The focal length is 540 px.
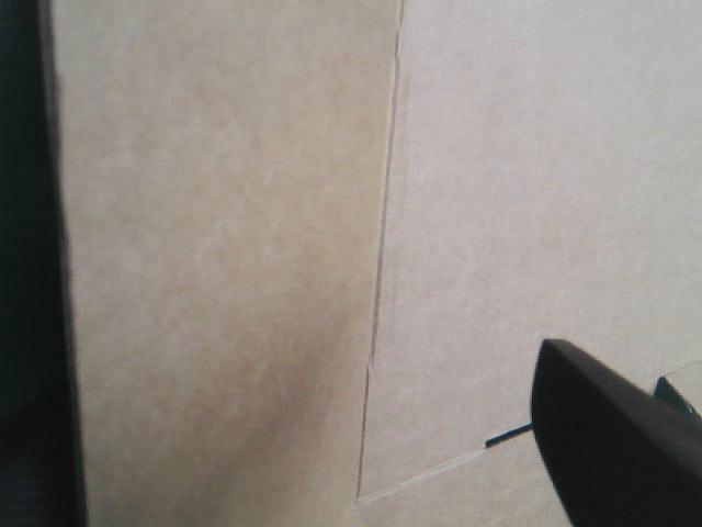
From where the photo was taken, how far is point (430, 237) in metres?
0.17

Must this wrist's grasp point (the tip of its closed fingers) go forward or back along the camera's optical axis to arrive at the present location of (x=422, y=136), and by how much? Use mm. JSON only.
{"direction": "forward", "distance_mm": 38}

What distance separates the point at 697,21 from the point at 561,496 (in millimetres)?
189

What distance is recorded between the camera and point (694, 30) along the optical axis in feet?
0.69

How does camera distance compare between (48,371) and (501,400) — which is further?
(501,400)

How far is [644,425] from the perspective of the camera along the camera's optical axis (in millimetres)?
83

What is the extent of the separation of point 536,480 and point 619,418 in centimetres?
18.0

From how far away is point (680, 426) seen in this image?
8.3 cm

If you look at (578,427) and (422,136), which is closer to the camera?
(578,427)

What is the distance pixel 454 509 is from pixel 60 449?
0.18 m

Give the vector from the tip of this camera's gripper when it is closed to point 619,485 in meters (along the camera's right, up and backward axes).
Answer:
(0.042, -0.008, 0.032)

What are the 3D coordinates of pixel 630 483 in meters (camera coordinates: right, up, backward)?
(0.044, -0.038, -0.085)

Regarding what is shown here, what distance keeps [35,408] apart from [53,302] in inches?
1.45

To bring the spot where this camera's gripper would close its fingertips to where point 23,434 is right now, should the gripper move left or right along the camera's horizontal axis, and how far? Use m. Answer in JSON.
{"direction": "left", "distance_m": 0.048}

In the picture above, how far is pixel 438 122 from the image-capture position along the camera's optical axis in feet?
0.52

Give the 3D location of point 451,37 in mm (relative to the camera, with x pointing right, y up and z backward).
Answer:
(29, 56, -153)

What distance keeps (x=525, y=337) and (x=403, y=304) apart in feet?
0.22

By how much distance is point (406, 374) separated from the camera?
182mm

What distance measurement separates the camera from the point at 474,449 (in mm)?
214

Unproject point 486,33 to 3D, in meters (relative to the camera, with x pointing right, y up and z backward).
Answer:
(0.041, 0.059, -0.159)

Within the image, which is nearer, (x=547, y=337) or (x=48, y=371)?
(x=48, y=371)

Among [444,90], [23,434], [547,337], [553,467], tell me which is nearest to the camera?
[23,434]

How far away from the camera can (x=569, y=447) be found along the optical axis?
104 millimetres

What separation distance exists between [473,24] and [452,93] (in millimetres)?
20

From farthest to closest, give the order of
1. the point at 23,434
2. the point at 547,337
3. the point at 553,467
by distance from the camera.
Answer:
the point at 547,337, the point at 553,467, the point at 23,434

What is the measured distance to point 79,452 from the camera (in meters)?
0.09

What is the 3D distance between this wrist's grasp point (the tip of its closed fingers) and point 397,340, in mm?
58
